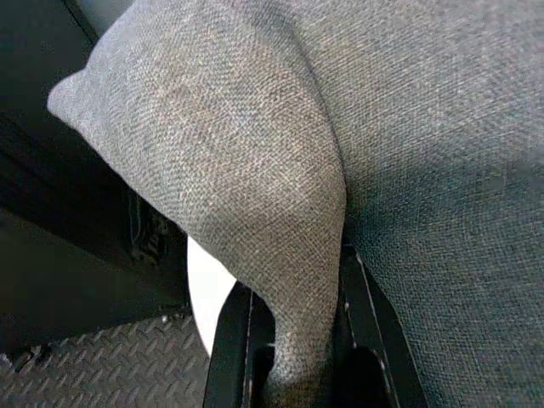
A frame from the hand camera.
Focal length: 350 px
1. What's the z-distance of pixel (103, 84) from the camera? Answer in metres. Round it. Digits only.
0.09
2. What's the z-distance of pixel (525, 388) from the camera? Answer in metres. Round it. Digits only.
0.07
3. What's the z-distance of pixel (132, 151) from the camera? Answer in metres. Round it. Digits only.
0.08
